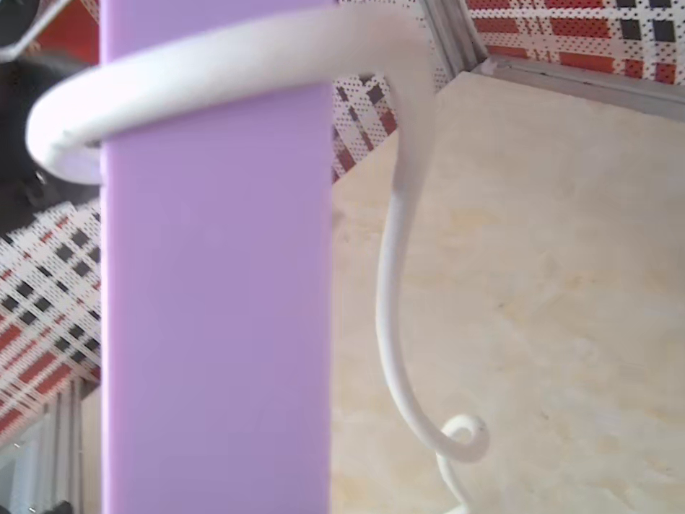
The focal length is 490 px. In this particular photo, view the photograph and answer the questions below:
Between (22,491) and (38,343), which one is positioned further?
(38,343)

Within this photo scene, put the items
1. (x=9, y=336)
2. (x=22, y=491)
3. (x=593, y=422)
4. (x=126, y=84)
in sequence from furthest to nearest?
(x=9, y=336)
(x=22, y=491)
(x=593, y=422)
(x=126, y=84)

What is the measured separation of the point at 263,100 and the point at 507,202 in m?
0.509

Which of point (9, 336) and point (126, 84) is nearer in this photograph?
point (126, 84)

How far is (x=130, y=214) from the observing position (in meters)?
0.061

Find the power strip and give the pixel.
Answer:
(214, 341)

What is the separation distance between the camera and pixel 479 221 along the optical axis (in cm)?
54.8

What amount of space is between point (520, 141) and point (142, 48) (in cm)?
57.9

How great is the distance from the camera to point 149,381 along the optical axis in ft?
0.205

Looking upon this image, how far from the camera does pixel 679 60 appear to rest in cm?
56.6

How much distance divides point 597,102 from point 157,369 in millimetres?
608

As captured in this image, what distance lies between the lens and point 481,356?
1.469 ft

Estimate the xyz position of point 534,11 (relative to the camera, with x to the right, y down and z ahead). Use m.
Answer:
(0.203, -0.259, 0.645)

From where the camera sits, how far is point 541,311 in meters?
0.453

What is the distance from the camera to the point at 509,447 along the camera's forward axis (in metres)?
0.392

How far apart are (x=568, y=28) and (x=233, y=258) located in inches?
26.01

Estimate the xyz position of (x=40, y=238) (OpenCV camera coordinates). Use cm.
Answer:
(-41.7, -2.6, 59.3)

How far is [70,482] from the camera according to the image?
1.834ft
